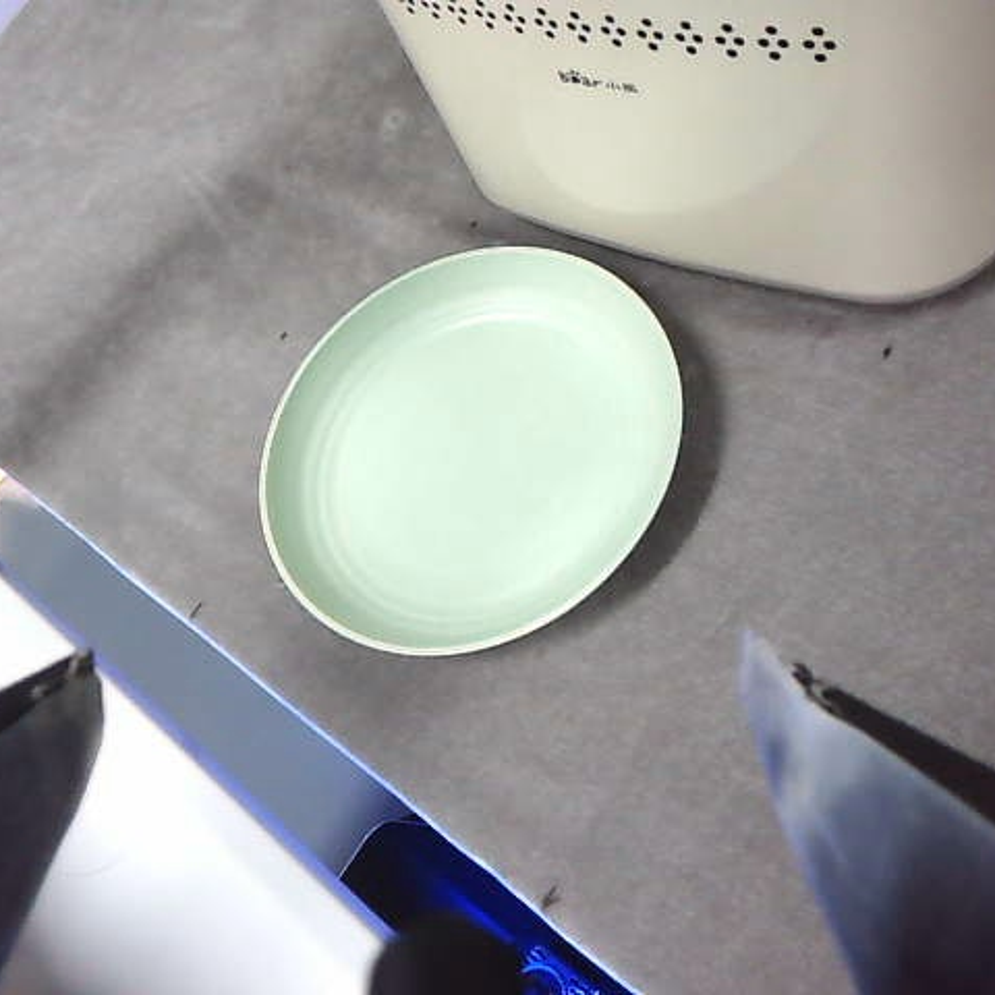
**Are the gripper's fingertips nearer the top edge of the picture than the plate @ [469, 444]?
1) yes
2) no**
2)

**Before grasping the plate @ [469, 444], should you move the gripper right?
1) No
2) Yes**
2)

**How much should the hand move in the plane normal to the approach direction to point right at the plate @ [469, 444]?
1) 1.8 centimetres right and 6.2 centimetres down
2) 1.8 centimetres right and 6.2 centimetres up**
1)

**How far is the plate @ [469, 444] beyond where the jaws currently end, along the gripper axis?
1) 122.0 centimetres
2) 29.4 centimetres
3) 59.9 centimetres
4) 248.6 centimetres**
2)

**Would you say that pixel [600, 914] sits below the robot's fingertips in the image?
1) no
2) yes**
2)

